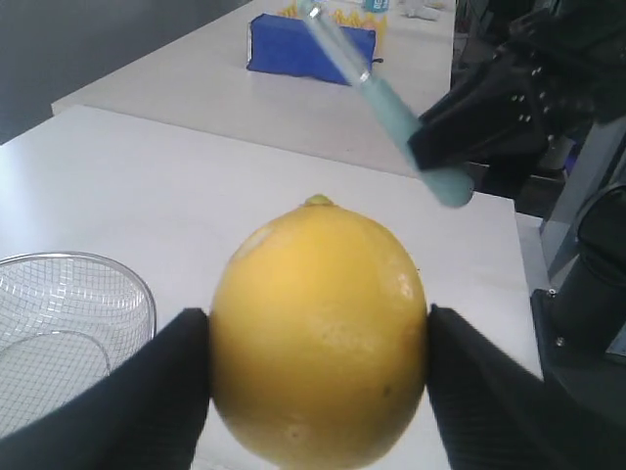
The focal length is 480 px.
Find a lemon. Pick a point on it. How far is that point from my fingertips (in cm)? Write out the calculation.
Where the fingertips would meet: pixel (318, 341), depth: about 12.0 cm
Lemon: pixel (318, 310), depth: about 9.8 cm
Forward = object depth - fingertip depth = 9.8 - 12.0 = -2.2 cm
Right of the fingertips: about 0.0 cm
Down from the fingertips: about -1.2 cm
Total distance = sqrt(forward^2 + right^2 + down^2) = sqrt((-2.2)^2 + 0.0^2 + (-1.2)^2) = 2.5 cm
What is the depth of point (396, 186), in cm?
73.1
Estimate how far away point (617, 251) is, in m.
0.427
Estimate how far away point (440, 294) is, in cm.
53.8
